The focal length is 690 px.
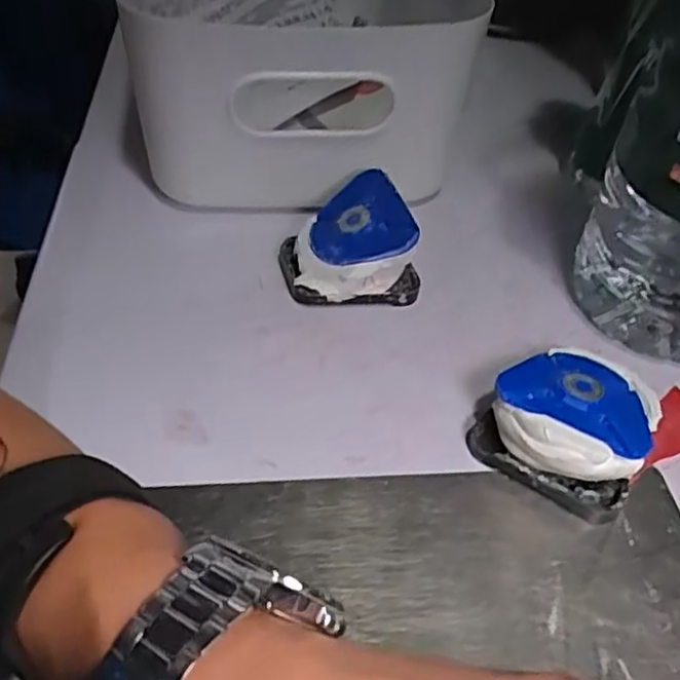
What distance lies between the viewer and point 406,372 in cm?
33.8

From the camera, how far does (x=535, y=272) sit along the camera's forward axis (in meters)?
0.403

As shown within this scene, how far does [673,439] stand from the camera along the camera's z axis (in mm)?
314

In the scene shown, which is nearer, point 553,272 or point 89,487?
point 89,487

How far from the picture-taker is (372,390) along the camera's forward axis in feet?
1.083

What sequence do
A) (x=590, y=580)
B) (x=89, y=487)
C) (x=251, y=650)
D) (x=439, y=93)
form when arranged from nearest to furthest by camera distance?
(x=251, y=650)
(x=89, y=487)
(x=590, y=580)
(x=439, y=93)

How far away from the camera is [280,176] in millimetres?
392

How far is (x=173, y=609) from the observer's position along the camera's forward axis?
16.2 centimetres

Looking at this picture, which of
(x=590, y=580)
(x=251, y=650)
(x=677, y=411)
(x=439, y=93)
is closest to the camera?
(x=251, y=650)

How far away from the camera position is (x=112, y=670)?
0.510 ft

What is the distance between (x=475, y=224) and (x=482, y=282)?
55 mm

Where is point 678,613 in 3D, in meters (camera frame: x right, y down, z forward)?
(0.126, 0.102, 0.258)

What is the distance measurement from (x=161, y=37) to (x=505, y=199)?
23.3 centimetres

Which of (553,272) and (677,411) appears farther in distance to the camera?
(553,272)

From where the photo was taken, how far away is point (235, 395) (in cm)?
32.3

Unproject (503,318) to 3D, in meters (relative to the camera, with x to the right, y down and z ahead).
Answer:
(0.088, -0.011, 0.371)

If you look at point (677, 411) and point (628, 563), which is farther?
point (677, 411)

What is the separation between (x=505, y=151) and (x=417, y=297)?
18.3cm

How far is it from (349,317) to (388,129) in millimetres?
106

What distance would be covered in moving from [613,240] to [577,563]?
17.9 centimetres

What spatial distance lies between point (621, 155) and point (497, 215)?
0.107 m

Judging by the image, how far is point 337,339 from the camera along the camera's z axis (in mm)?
354

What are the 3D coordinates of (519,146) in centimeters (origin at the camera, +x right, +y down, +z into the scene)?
(12.9, -14.0, 49.8)
